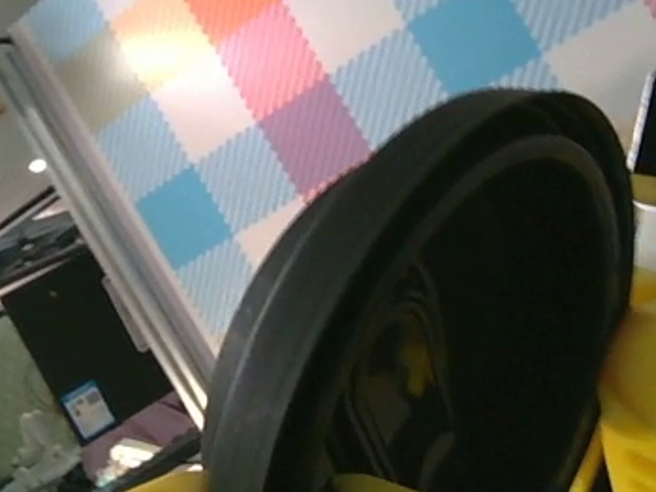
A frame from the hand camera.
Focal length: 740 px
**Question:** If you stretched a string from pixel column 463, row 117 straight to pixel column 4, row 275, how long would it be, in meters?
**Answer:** around 4.359 meters

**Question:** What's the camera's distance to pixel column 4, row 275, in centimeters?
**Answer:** around 403.2 centimeters

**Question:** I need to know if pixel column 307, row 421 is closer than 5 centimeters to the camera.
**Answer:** no

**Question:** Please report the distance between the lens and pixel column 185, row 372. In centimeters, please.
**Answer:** around 78.1 centimeters

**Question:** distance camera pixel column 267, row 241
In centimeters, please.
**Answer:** around 74.1 centimeters

